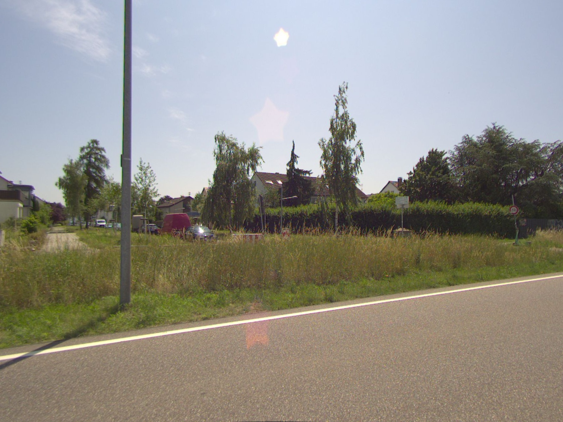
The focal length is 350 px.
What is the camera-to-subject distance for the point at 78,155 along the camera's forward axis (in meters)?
59.9

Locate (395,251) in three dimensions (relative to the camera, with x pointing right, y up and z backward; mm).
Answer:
(3059, -1047, -9321)

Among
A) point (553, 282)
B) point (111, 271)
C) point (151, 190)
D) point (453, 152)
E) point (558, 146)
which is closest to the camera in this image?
point (111, 271)

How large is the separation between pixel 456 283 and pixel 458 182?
128 ft

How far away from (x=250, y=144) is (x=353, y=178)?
17.5 metres

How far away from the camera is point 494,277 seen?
892 centimetres

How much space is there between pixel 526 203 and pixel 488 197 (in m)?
3.30

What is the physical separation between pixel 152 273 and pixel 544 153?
143 ft

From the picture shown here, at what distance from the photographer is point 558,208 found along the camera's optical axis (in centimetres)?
3771

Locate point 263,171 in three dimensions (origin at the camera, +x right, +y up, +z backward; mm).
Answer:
(-3053, 6408, -58465)

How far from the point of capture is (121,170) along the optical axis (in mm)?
5276

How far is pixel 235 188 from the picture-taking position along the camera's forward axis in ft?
131

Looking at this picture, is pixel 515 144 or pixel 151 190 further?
pixel 515 144

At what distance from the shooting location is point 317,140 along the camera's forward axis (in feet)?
86.3

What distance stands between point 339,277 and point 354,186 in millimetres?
18414

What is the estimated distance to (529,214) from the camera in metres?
36.1

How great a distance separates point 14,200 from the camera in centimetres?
3200

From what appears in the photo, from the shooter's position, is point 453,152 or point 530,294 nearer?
point 530,294

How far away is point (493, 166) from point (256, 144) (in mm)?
26564

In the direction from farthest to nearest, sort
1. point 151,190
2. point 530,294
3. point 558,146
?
point 558,146
point 151,190
point 530,294

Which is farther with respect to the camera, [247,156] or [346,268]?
[247,156]

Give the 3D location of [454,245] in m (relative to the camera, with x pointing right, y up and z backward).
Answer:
(5.30, -1.02, -10.69)

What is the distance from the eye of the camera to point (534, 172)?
125 feet
